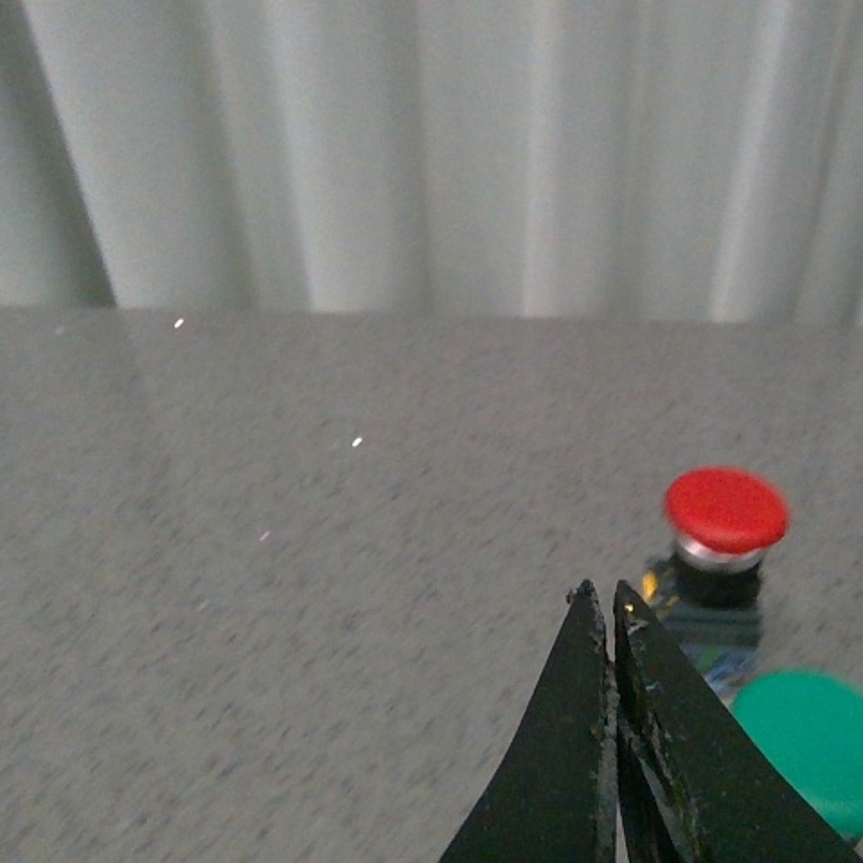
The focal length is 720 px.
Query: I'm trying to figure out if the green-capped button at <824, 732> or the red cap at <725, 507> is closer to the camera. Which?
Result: the green-capped button
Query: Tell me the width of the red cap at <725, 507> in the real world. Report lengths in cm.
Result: 3.6 cm
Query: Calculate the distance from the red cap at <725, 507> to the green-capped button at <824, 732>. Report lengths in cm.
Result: 8.4 cm
